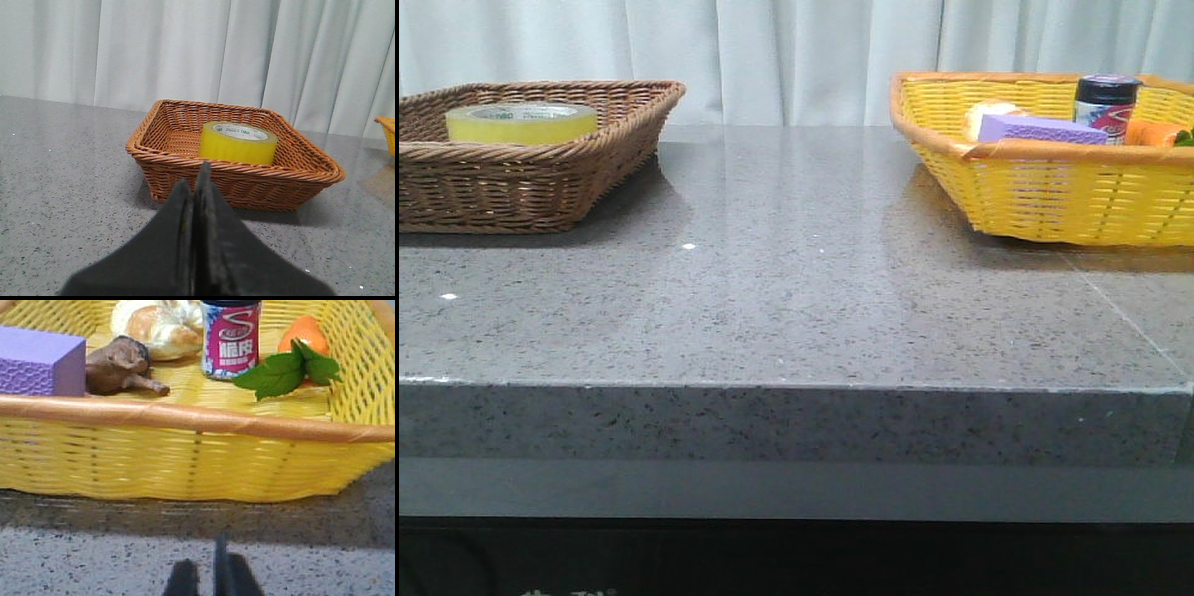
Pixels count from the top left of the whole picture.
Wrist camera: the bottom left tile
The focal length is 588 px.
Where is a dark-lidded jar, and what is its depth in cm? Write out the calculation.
Location: (232, 307)
Opposite edges: (204, 323), (259, 323)
Size in pixels = 259 - 204 = 55 px
Real size ≈ 4.3 cm
Depth = focal length · real size / size in pixels = 588 · 4.3 / 55 = 46.0 cm
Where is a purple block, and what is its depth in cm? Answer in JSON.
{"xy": [13, 359], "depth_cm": 29.7}
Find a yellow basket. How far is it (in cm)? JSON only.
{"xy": [133, 449], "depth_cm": 26.1}
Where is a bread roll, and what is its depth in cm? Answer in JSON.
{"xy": [157, 325], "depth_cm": 48.0}
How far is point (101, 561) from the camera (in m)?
0.269
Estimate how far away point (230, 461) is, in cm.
26.6
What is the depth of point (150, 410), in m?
0.243
